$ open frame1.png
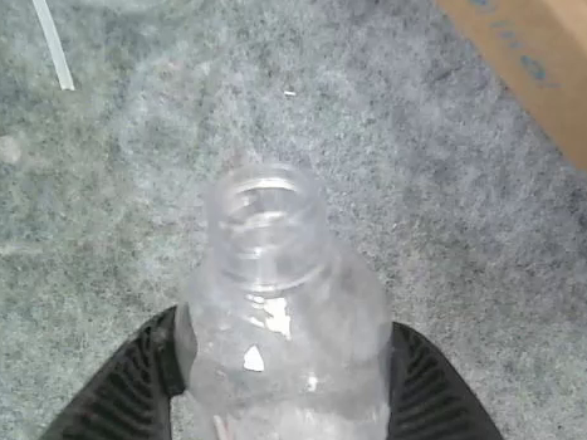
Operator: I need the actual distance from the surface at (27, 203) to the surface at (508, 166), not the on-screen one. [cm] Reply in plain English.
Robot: The direct distance between the surface at (27, 203) and the surface at (508, 166) works out to 14.3 cm.
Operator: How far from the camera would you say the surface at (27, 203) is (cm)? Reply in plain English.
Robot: The camera sees the surface at (27, 203) at a depth of 16.8 cm.
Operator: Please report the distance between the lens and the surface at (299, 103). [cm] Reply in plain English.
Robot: The surface at (299, 103) appears at a camera distance of 16.5 cm.
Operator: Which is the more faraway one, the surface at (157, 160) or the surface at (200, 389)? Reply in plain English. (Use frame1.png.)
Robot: In terms of distance to the camera, between the surface at (157, 160) and the surface at (200, 389) the larger belongs to the surface at (157, 160).
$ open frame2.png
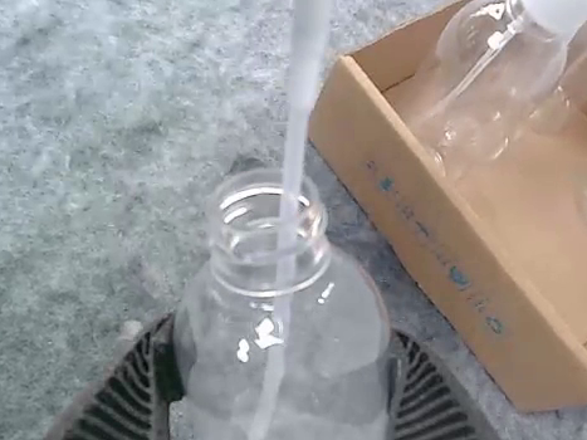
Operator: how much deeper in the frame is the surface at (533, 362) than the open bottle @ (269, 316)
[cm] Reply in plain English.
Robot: The extra depth of the surface at (533, 362) over the open bottle @ (269, 316) is 9.8 cm.
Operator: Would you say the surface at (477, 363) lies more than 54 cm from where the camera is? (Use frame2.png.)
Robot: no
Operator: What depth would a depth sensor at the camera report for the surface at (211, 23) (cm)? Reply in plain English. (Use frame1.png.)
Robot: The surface at (211, 23) is at a depth of 15.9 cm.
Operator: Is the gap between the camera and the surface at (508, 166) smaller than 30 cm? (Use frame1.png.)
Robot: yes
